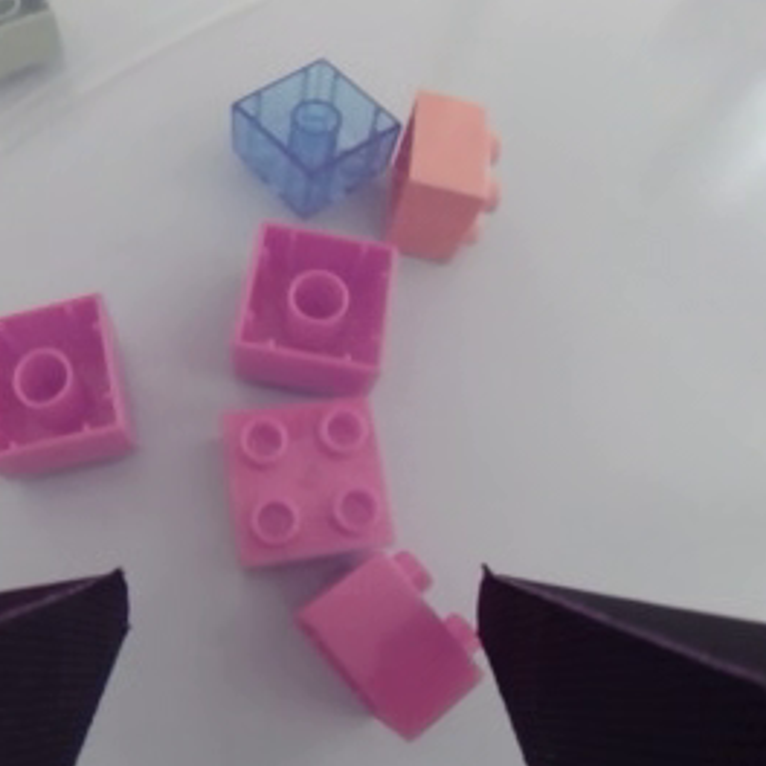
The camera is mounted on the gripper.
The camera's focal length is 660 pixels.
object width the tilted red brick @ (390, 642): 2.1 centimeters.
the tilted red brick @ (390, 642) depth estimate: 11.2 centimeters.
